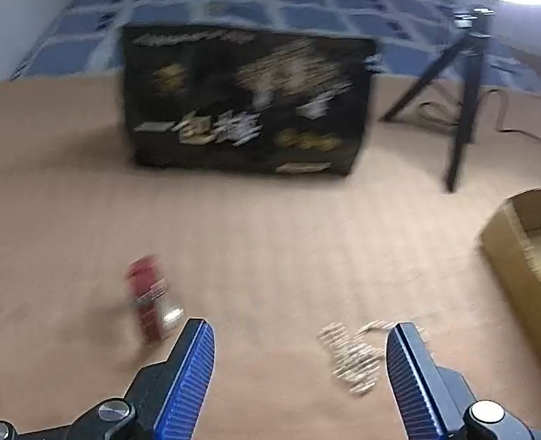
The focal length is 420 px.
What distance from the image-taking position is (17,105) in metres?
0.453

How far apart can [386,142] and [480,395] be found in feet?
1.019

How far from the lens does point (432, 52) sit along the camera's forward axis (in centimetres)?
71.8

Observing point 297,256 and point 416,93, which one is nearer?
point 297,256

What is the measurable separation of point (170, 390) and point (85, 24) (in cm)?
80.3

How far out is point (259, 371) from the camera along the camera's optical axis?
28.8 cm

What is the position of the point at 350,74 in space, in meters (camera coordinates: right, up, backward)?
(0.072, 0.133, -0.360)

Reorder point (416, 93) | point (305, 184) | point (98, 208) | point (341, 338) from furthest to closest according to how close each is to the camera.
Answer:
point (416, 93)
point (305, 184)
point (98, 208)
point (341, 338)

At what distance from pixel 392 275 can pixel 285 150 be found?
0.156 m

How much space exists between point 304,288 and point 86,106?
351 mm

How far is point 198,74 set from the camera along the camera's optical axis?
13.99 inches

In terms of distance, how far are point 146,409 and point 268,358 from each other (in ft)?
0.747

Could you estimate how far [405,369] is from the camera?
94 mm

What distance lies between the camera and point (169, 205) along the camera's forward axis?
383 mm

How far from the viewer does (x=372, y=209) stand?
40.5 centimetres

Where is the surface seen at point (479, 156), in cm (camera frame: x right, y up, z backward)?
(27.0, 8.3, -49.0)

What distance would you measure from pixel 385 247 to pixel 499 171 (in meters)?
0.229

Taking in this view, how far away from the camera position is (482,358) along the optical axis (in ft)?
0.994

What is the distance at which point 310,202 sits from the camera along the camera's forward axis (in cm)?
40.3

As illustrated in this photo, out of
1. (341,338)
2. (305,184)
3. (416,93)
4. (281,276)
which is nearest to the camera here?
(341,338)

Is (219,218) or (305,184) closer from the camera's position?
(219,218)

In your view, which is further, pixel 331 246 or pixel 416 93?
pixel 416 93

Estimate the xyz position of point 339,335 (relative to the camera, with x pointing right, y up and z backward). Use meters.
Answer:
(0.053, -0.089, -0.313)
